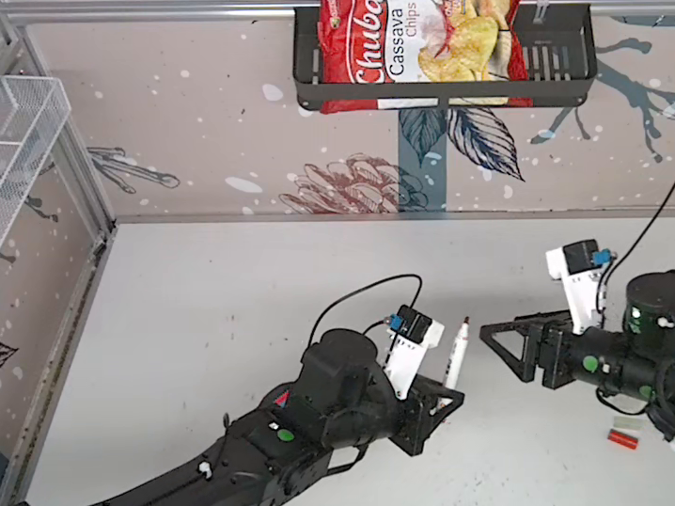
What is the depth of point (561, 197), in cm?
125.1
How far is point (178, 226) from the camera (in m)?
1.246
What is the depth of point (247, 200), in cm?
125.5
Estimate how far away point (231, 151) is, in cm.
117.4
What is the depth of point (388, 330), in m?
0.721
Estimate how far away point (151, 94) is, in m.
1.089
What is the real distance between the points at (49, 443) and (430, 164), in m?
0.743
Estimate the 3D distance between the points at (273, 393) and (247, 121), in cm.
61.2
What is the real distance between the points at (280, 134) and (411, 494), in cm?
61.4
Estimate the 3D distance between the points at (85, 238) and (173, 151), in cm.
25.4
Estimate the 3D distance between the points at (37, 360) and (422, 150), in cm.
72.1
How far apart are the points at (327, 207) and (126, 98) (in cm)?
38.5
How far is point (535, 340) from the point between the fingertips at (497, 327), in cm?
9.6
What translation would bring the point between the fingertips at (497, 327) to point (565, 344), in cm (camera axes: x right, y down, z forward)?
5.3, 1.0, -9.2
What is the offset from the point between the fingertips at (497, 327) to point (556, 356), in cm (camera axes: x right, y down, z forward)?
4.1, 2.0, -10.3
